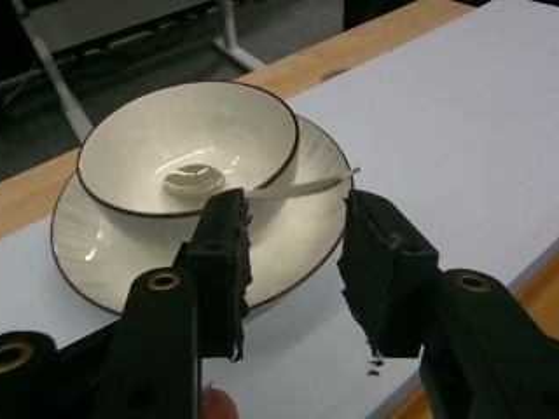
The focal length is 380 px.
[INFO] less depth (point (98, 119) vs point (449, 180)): point (449, 180)
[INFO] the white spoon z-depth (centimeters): 17
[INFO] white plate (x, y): (89, 254)
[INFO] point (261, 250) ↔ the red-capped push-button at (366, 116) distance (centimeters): No red-capped push-button visible.
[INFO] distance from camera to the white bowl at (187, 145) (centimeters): 24
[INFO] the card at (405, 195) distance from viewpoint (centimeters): Not in frame.
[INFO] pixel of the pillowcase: Not in this picture.
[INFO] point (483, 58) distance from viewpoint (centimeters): 37
